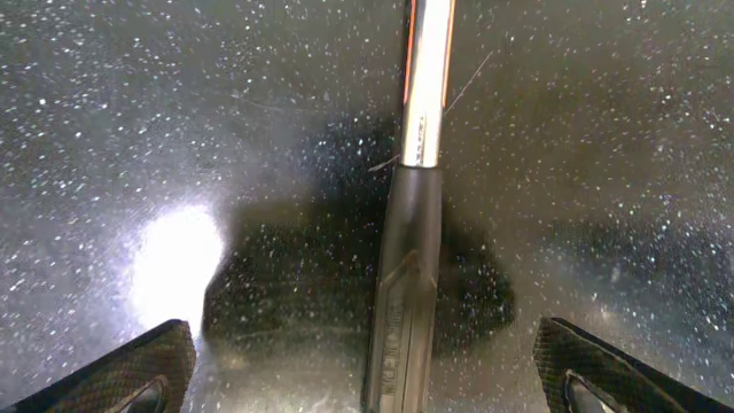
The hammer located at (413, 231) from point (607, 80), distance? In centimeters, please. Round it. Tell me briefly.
Somewhere around 7 centimeters.

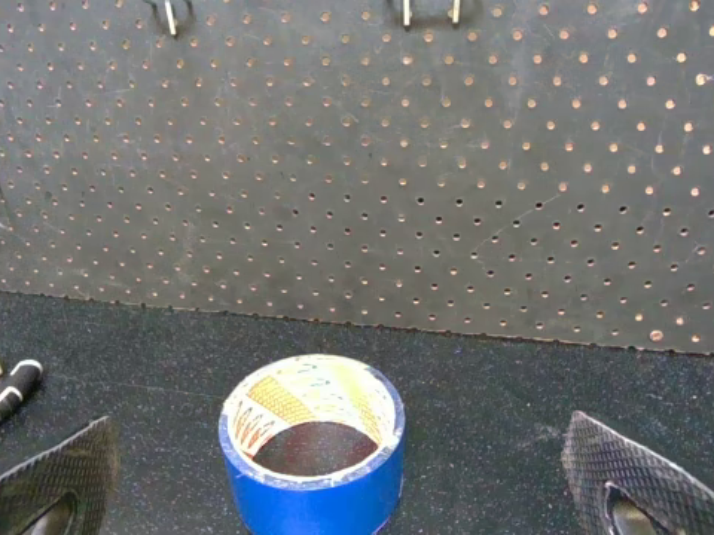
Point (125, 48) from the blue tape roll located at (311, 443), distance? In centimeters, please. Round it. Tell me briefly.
Somewhere around 29 centimeters.

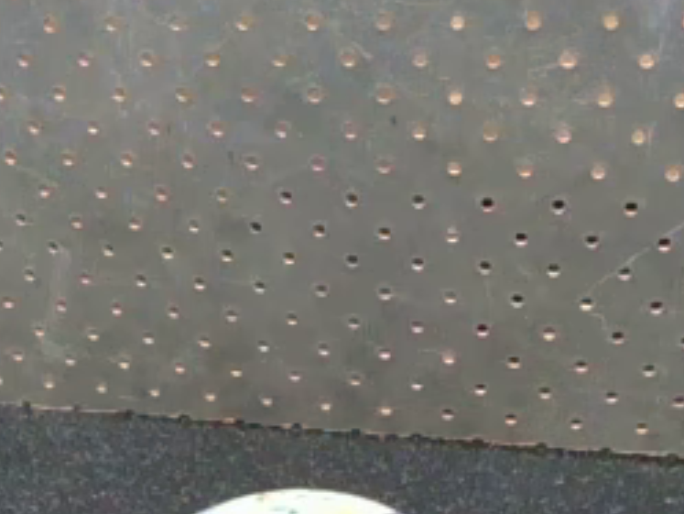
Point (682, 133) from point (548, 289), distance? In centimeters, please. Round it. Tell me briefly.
Somewhere around 7 centimeters.

